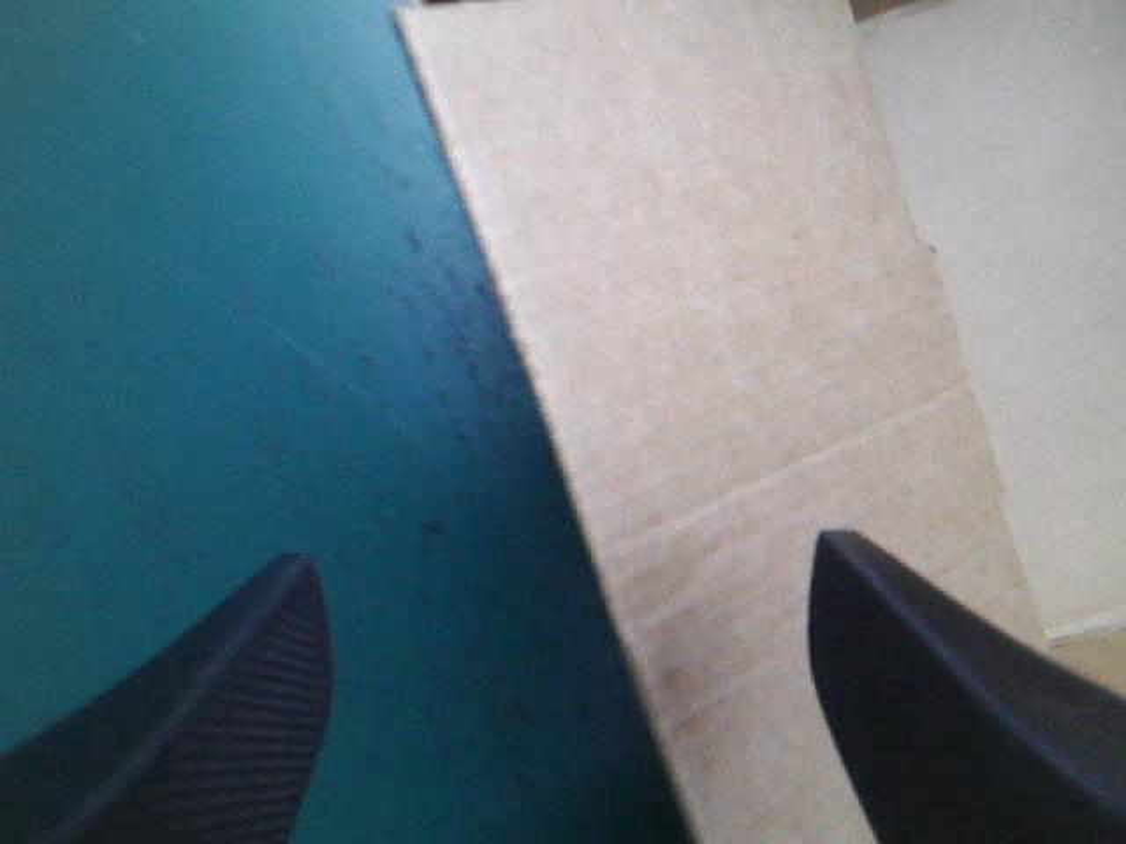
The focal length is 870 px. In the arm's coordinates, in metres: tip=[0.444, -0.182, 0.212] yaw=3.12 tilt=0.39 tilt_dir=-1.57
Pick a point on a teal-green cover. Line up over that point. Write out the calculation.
Teal-green cover: pixel (213, 264)
Going straight down, the gripper lands at: (565, 500)
Error right in the image ≈ -0.100 m
Error up in the image ≈ 0.071 m
Image right, in the arm's axes = (cos(yaw), sin(yaw)) = (cos(3.12), sin(3.12)) = (-1.000, 0.022)
Image up, in the arm's axes = (-sin(yaw), cos(yaw)) = (-0.022, -1.000)
Move = error right × image right + error up × image up = -0.100 × (-1.000, 0.022) + 0.071 × (-0.022, -1.000) = (0.098, -0.073) m
New position = tip + move = (0.444, -0.182) + (0.098, -0.073) = (0.542, -0.255) m
Length of the move = √(0.098² + (-0.073)²) = 0.122 m
Already lined up (within 0.02 m)? 0.122 ≥ 0.02, so no
